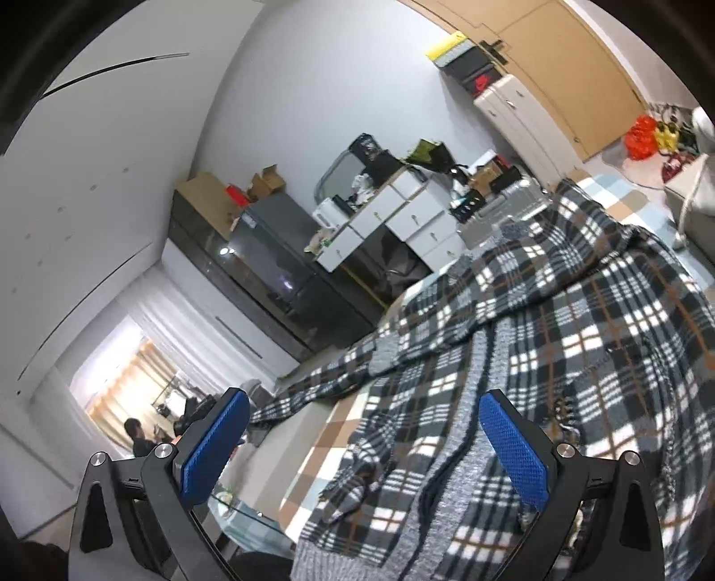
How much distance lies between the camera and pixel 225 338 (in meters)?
3.15

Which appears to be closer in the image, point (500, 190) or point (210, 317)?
point (500, 190)

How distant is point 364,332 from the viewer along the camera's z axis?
2199 millimetres

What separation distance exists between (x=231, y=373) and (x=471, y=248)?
303.3 cm

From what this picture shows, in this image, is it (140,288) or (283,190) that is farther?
(140,288)

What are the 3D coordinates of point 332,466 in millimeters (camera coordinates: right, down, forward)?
(-54, 249, 386)

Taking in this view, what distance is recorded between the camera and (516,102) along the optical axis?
85.6 centimetres

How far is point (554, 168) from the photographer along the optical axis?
976 mm

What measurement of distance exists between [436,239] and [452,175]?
0.41 metres

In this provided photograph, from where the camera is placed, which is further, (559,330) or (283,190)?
(283,190)

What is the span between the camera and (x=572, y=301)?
9.80 inches

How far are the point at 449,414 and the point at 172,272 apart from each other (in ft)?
12.31

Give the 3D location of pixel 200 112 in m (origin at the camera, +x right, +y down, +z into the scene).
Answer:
(-1.526, -1.815, 1.699)

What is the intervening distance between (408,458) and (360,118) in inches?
77.97

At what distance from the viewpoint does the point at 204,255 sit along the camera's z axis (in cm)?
256.8

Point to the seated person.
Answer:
(139, 440)

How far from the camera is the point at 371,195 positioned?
5.026 feet

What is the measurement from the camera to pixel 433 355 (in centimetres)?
41.4
